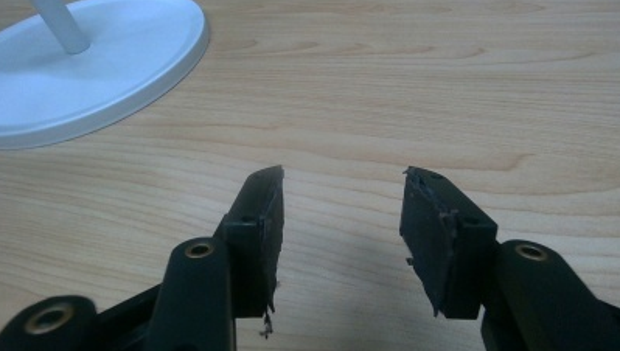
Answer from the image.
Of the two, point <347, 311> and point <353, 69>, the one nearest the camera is point <347, 311>.
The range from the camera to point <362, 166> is 18 cm.
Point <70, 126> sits 21 cm from the camera.
